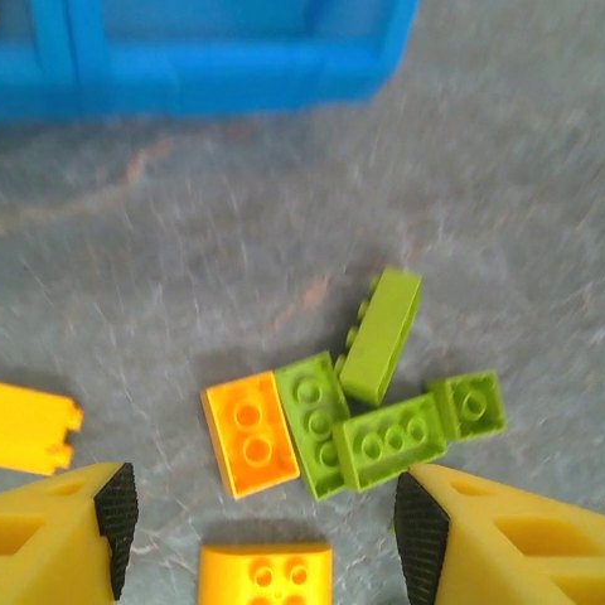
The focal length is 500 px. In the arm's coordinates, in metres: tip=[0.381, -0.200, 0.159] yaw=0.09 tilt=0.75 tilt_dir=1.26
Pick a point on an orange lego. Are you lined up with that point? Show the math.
Orange lego: pixel (266, 574)
Going straight down, the gripper lands at: (163, 446)
Offset right in the picture ~ 0.043 m
Offset up in the picture ~ -0.053 m
Picture right, in the arm's axes = (cos(yaw), sin(yaw)) = (cos(0.09), sin(0.09)) = (0.996, 0.090)
Picture up, in the arm's axes = (-sin(yaw), cos(yaw)) = (-0.090, 0.996)
Move = offset right * picture right + offset up * picture up = 0.043 * (0.996, 0.090) + (-0.053) * (-0.090, 0.996) = (0.048, -0.049) m
Target = tip + move = (0.381, -0.200) + (0.048, -0.049) = (0.429, -0.249) m
Length of the move = sqrt(0.048**2 + (-0.049)**2) = 0.069 m
Lined up (within 0.02 m)? 0.069 >= 0.02, so no
